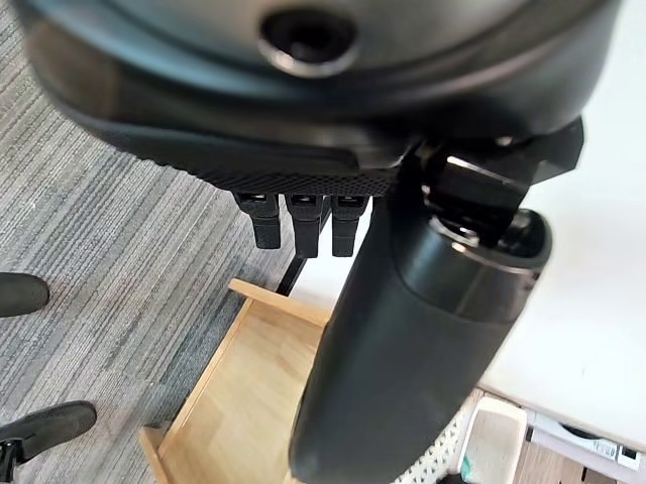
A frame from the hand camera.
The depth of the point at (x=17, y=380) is 49.6 cm.
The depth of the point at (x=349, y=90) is 4.8 cm.
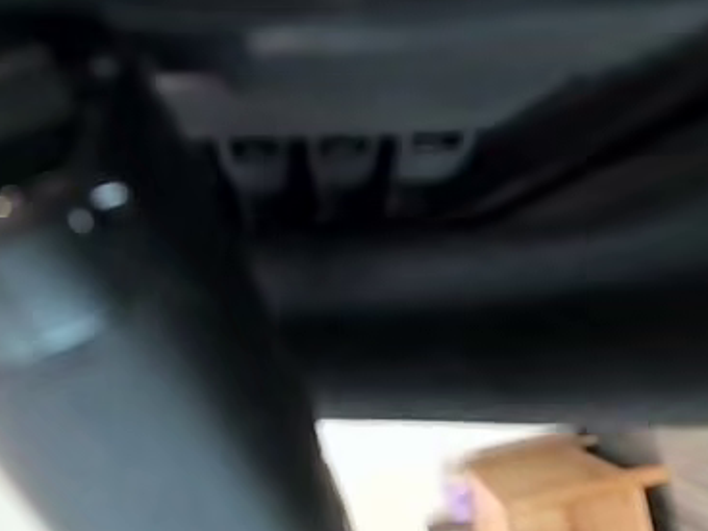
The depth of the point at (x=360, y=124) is 7.0 cm.
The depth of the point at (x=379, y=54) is 6.4 cm.
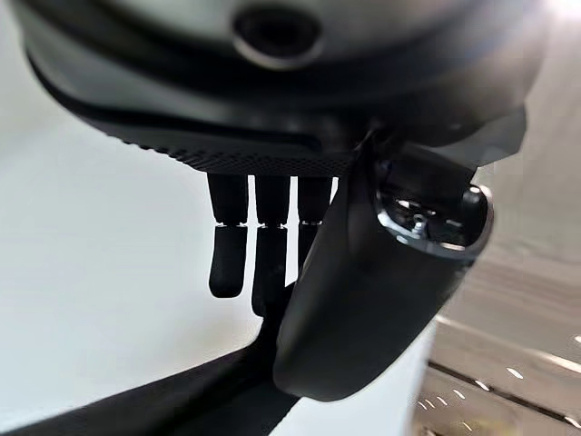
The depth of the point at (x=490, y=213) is 6.8 cm.
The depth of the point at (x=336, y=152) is 7.0 cm.
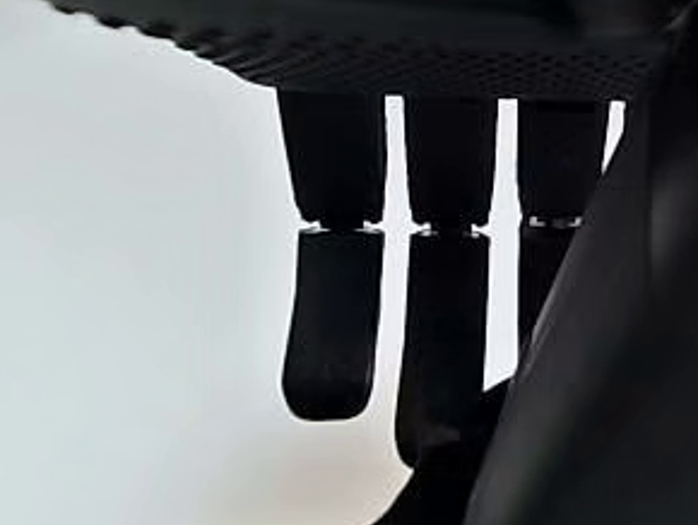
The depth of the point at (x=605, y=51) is 7.5 cm.
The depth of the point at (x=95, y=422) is 53.4 cm.
